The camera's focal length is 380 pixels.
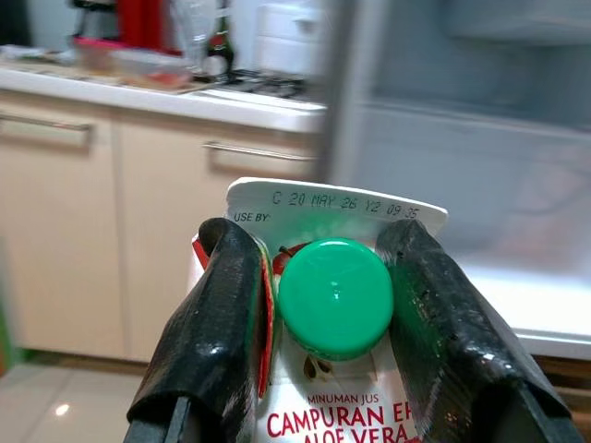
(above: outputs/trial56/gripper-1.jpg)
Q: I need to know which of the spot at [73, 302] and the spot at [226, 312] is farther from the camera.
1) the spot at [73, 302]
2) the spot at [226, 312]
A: 1
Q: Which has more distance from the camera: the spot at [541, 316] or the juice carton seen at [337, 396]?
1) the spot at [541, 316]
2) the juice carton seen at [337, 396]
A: 1
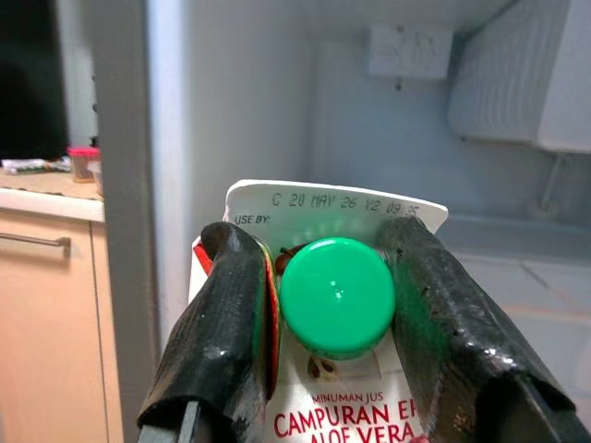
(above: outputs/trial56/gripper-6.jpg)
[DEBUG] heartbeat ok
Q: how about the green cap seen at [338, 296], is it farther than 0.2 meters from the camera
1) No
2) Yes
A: 1
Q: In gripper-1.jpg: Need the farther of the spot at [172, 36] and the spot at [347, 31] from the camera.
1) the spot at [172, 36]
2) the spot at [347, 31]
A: 1
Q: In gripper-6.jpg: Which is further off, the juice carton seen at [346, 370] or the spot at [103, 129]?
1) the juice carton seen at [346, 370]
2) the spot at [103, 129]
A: 2
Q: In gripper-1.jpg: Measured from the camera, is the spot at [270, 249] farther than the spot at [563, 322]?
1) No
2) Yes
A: 1
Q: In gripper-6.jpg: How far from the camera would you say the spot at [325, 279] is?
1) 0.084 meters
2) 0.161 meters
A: 1
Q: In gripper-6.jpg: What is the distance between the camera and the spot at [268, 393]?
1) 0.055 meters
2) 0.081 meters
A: 2
